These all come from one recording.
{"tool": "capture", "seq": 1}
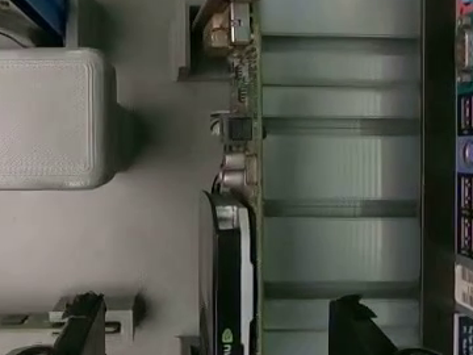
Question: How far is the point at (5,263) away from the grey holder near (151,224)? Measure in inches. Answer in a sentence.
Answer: Between the point at (5,263) and the grey holder near (151,224), the distance is 2.8 inches.

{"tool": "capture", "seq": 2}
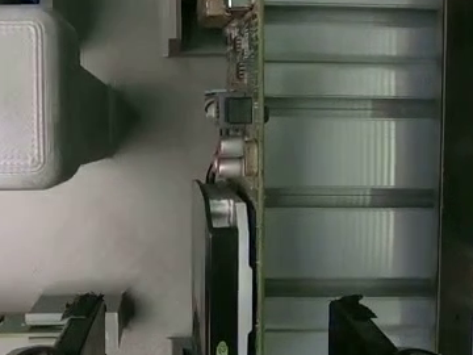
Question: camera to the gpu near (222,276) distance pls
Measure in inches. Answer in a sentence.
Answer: The gpu near (222,276) has a depth from the camera of 5.8 inches.

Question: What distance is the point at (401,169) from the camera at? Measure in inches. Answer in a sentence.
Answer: Along the camera's viewing axis, the point at (401,169) is 9.3 inches out.

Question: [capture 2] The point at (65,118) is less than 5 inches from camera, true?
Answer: Yep

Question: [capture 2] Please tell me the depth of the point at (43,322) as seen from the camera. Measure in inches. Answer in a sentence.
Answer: The distance from the camera to the point at (43,322) is 7.7 inches.

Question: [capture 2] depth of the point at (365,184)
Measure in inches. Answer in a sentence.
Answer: The depth of the point at (365,184) is 9.3 inches.

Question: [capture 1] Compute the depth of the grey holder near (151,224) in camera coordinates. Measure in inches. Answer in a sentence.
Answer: In camera coordinates, the grey holder near (151,224) has a depth of 9.7 inches.

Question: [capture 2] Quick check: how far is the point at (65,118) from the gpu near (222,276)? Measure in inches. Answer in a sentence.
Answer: The Euclidean distance from the point at (65,118) to the gpu near (222,276) measures 3.2 inches.

